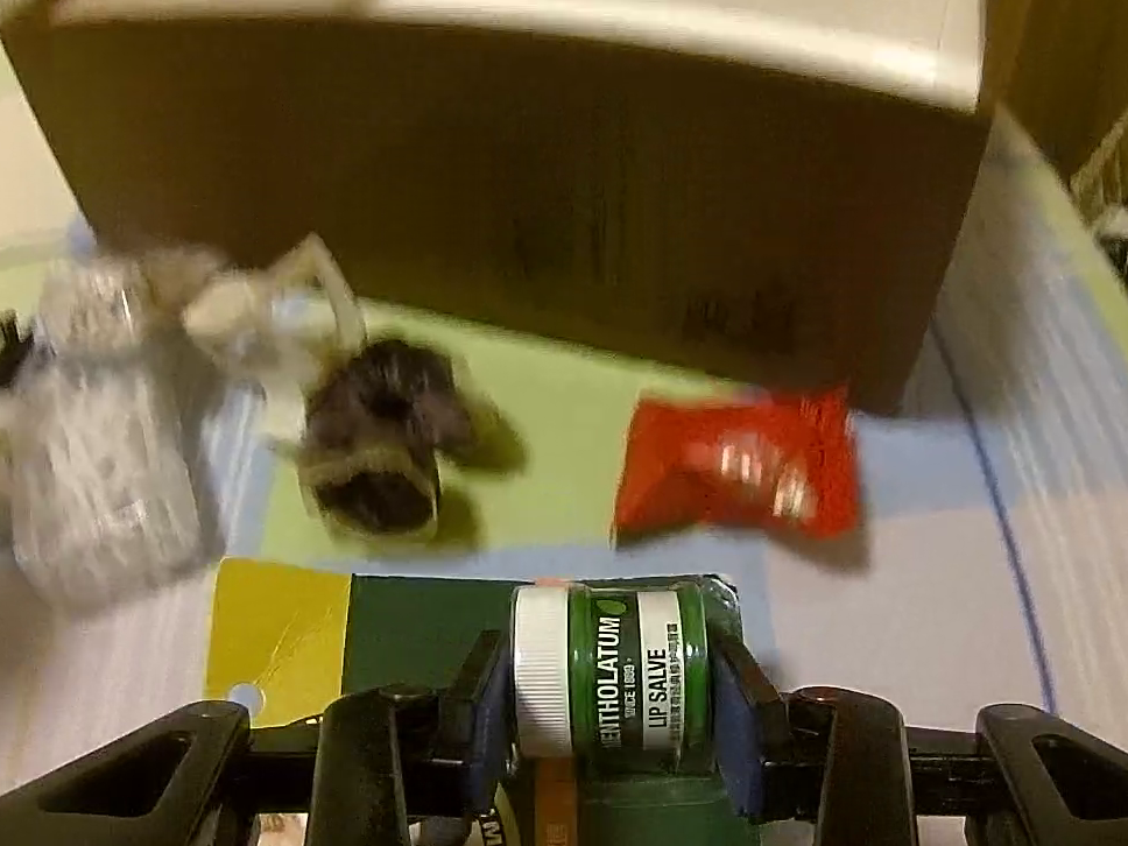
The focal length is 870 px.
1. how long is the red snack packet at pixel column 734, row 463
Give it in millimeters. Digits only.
65
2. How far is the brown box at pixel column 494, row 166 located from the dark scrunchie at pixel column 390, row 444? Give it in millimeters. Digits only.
82
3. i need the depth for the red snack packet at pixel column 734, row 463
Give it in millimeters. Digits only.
226
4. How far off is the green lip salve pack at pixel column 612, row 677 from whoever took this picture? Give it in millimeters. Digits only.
133
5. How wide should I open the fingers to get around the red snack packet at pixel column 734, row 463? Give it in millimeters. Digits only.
35
